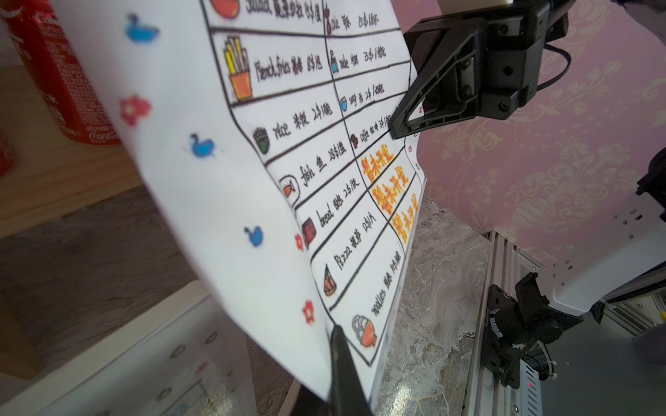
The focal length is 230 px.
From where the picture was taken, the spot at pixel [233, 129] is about 7.0 centimeters away.
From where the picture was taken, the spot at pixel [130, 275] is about 35.3 centimeters away.
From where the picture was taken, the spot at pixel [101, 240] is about 37.0 centimeters away.
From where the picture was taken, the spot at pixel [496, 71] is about 18.1 centimeters away.
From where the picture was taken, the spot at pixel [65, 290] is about 31.8 centimeters away.
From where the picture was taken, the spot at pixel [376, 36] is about 15.4 centimeters away.
